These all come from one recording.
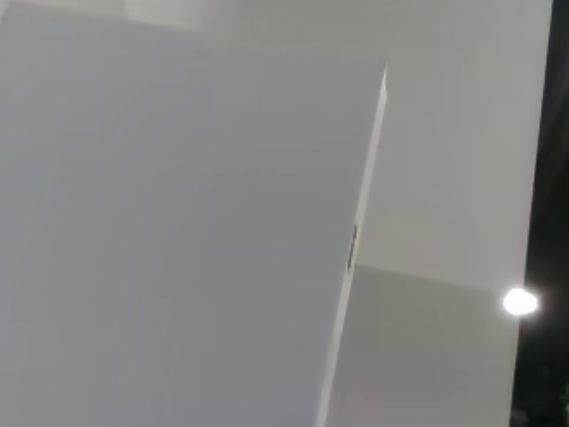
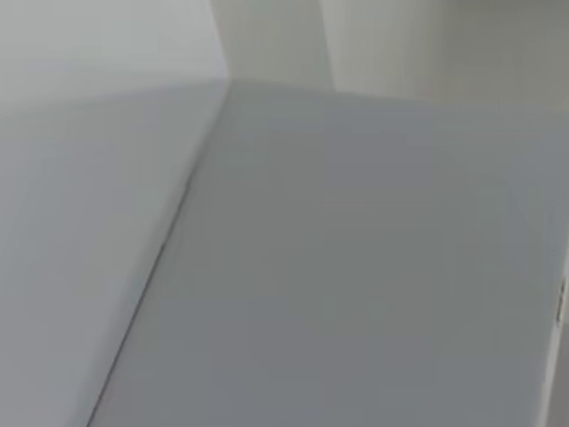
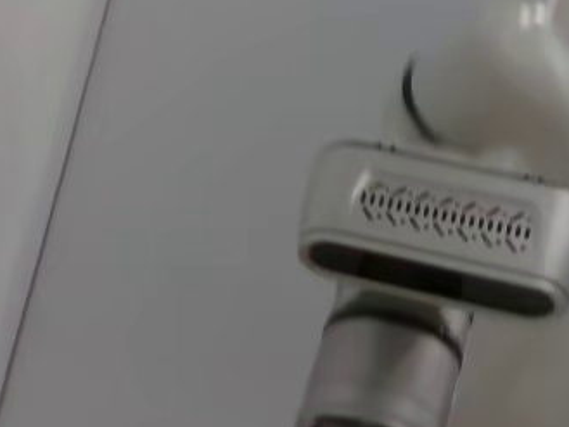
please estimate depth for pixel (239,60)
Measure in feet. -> 3 feet
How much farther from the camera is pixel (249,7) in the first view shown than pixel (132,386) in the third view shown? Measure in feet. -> 4 feet
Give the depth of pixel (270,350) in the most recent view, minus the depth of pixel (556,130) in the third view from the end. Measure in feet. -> -10 feet
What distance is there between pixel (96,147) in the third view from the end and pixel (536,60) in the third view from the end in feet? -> 5 feet
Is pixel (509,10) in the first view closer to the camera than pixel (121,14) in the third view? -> No
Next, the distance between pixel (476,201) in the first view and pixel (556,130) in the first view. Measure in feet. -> 7 feet
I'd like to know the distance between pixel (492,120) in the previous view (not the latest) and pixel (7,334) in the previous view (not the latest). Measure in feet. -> 2 feet
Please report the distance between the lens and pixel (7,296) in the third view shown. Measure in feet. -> 3 feet
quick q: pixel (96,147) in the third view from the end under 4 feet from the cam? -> Yes
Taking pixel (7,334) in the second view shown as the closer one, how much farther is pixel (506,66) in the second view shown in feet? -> 5 feet
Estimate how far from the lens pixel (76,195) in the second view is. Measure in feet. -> 3 feet
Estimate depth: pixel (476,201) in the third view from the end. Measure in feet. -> 7 feet
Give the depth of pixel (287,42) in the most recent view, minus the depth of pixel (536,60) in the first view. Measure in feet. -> -4 feet
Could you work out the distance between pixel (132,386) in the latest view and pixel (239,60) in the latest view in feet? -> 1 foot
